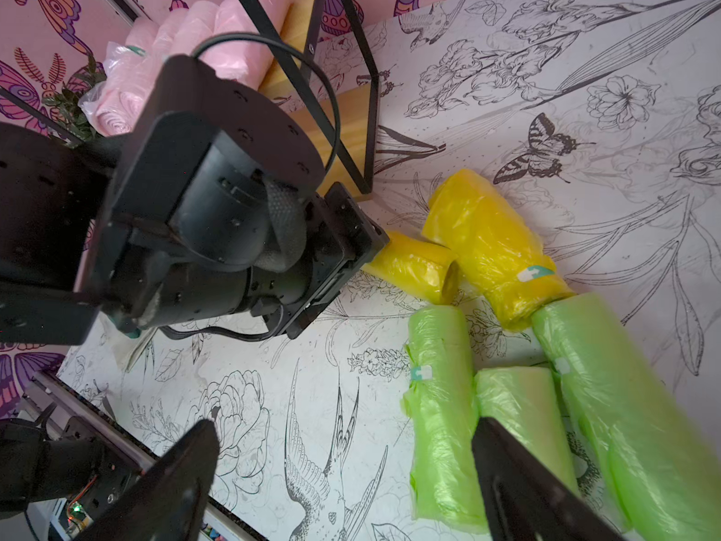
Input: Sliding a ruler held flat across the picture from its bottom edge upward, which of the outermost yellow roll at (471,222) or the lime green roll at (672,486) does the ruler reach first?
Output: the lime green roll
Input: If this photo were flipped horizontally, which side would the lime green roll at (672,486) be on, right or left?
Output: left
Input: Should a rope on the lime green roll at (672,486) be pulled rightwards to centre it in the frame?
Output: no
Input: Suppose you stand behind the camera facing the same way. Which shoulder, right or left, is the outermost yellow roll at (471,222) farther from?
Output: left
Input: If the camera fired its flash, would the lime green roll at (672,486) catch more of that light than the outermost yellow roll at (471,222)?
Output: yes
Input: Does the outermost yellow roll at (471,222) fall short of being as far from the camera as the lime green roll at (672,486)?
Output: no
